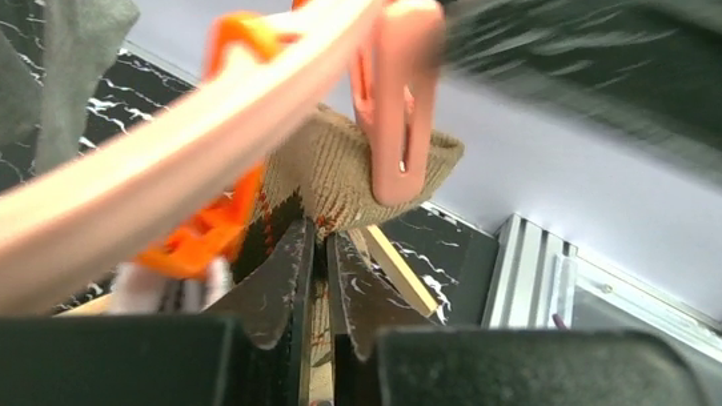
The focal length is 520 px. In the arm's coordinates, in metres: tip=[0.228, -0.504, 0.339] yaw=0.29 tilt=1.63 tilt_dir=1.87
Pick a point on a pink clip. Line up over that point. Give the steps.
Pink clip: at (392, 79)
Going straight down, the gripper lands at: (324, 238)
Offset right in the picture ≈ -0.002 m
Offset up in the picture ≈ -0.003 m
Picture right, in the arm's axes = (cos(yaw), sin(yaw)) = (cos(0.29), sin(0.29)) = (0.958, 0.286)
Picture up, in the arm's axes = (-sin(yaw), cos(yaw)) = (-0.286, 0.958)
Move = offset right × picture right + offset up × picture up = -0.002 × (0.958, 0.286) + (-0.003) × (-0.286, 0.958) = (-0.001, -0.003) m
Target = tip + move = (0.228, -0.504) + (-0.001, -0.003) = (0.227, -0.507) m
Distance to move = √((-0.001)² + (-0.003)²) = 0.003 m
Lined up before moving (within 0.02 m)? 0.003 < 0.02, so yes
